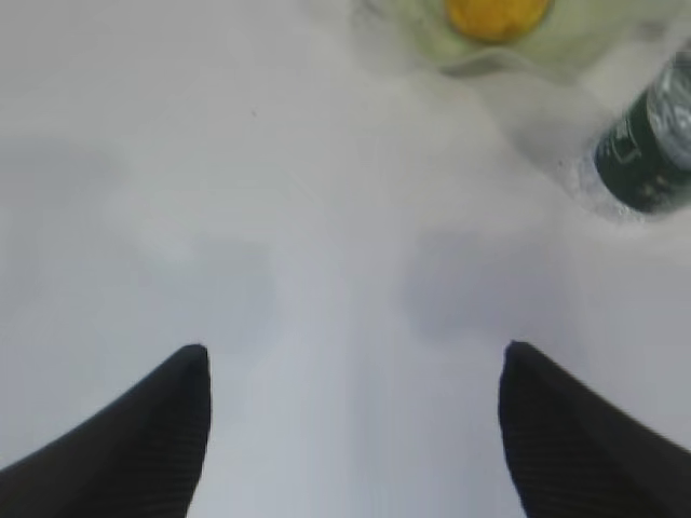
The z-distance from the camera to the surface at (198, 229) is thirty-two centimetres.
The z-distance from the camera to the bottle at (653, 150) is twenty-four centimetres.
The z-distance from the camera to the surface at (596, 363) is twenty-nine centimetres.
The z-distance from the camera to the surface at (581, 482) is eight centimetres.
